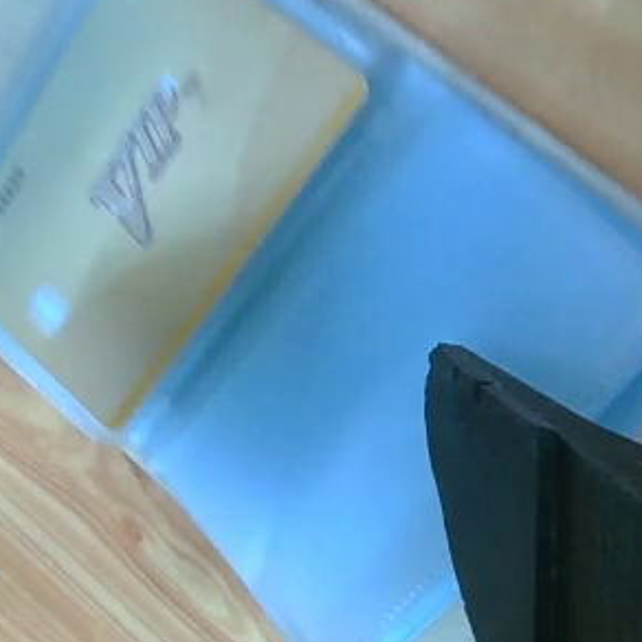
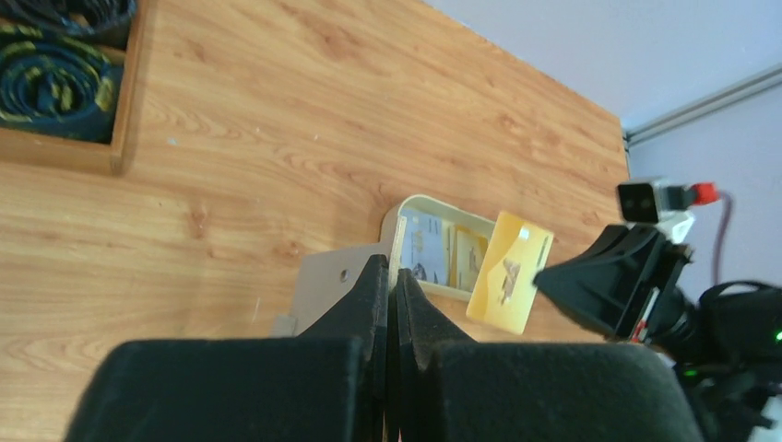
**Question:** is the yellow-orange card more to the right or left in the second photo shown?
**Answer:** right

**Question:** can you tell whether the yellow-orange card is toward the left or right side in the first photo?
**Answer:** left

